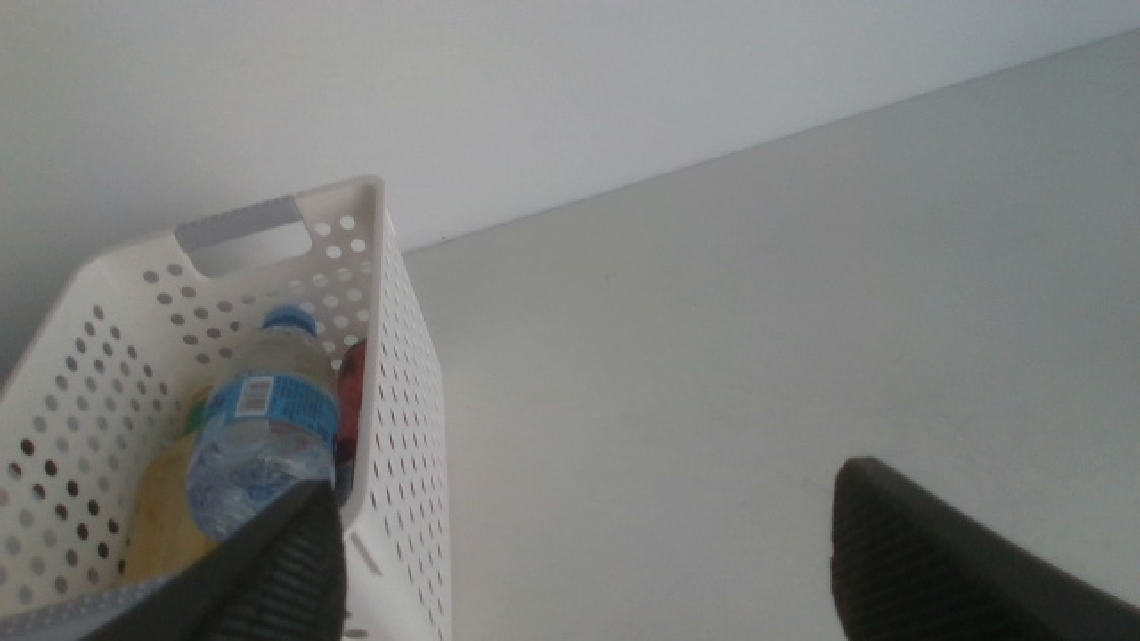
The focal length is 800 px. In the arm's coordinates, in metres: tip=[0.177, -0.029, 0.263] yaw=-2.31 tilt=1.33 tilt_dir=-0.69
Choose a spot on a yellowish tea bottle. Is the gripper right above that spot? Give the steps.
Yellowish tea bottle: pixel (166, 524)
Spot straight below the gripper: below the picture
Offset right in the picture ≈ -0.268 m
Offset up in the picture ≈ 0.213 m
Picture right, in the arm's axes = (cos(yaw), sin(yaw)) = (cos(-2.31), sin(-2.31)) = (-0.674, -0.739)
Picture up, in the arm's axes = (-sin(yaw), cos(yaw)) = (0.739, -0.674)
Move = offset right · picture right + offset up · picture up = -0.268 · (-0.674, -0.739) + 0.213 · (0.739, -0.674) = (0.338, 0.054) m
Goal = tip + move = (0.177, -0.029) + (0.338, 0.054) = (0.515, 0.025) m
Distance to move = √(0.338² + 0.054²) = 0.342 m
Lined up (within 0.02 m)? 0.342 ≥ 0.02, so no
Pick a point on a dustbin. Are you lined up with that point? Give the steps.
Dustbin: pixel (401, 410)
Spot straight below the gripper: below the picture
Offset right in the picture ≈ -0.114 m
Offset up in the picture ≈ 0.204 m
Picture right, in the arm's axes = (cos(yaw), sin(yaw)) = (cos(-2.31), sin(-2.31)) = (-0.674, -0.739)
Picture up, in the arm's axes = (-sin(yaw), cos(yaw)) = (0.739, -0.674)
Move = offset right · picture right + offset up · picture up = -0.114 · (-0.674, -0.739) + 0.204 · (0.739, -0.674) = (0.228, -0.053) m
Goal = tip + move = (0.177, -0.029) + (0.228, -0.053) = (0.405, -0.082) m
Distance to move = √(0.228² + (-0.053)²) = 0.234 m
Lined up (within 0.02 m)? 0.234 ≥ 0.02, so no
